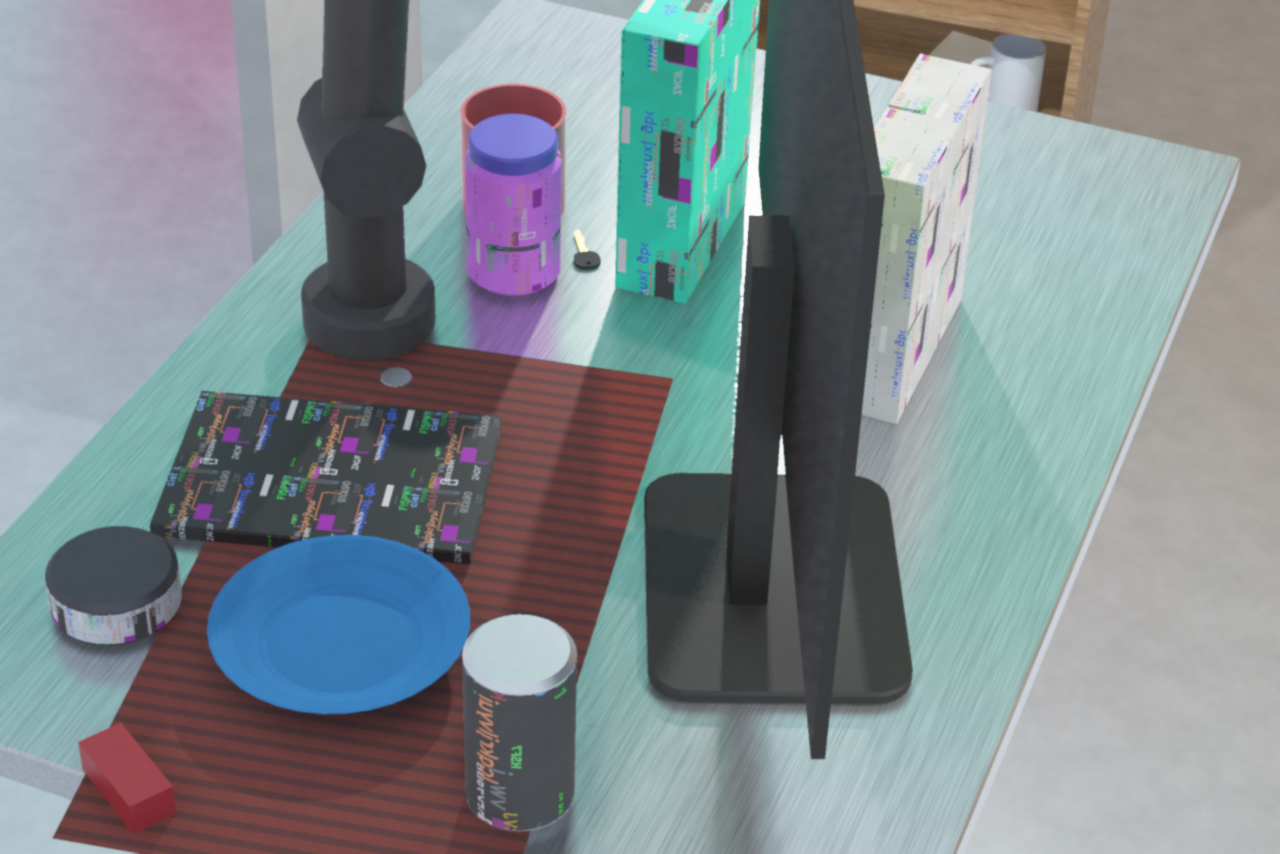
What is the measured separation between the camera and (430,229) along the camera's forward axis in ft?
6.564

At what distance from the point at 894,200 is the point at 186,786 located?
61.1 centimetres

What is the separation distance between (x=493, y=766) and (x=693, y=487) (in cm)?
34.0

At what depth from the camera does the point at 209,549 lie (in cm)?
169.3

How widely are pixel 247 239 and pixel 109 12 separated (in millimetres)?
712

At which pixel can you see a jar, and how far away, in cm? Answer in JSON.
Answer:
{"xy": [513, 204], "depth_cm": 187.4}

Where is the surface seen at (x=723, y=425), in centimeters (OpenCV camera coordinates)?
(6.0, -0.1, 181.4)

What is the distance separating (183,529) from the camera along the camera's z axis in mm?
1694

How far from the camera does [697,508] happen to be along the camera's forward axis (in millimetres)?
1726

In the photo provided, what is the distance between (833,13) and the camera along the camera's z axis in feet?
4.249

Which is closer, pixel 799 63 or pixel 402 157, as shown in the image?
pixel 799 63

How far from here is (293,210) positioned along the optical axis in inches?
117.73

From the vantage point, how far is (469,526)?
1702 mm

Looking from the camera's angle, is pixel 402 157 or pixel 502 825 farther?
pixel 402 157

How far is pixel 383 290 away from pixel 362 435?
0.420 feet

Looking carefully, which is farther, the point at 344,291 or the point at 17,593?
the point at 344,291

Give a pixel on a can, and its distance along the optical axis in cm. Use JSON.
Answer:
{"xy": [113, 585], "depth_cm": 161.0}

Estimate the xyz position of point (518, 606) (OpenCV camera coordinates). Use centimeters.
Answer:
(-8.0, 11.8, 165.7)

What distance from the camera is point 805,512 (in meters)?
1.409
